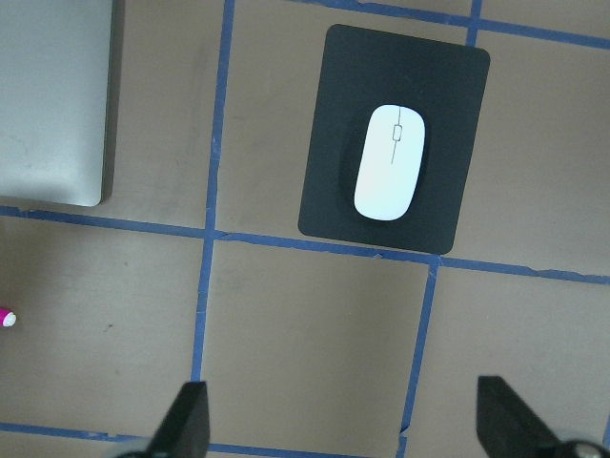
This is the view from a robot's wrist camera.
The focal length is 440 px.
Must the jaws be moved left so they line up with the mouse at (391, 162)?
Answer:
No.
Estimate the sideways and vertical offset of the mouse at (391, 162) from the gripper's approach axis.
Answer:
0.069 m to the right / 0.092 m up.
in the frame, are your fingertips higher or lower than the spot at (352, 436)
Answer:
Higher.
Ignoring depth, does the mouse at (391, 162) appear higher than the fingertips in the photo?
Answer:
Yes.
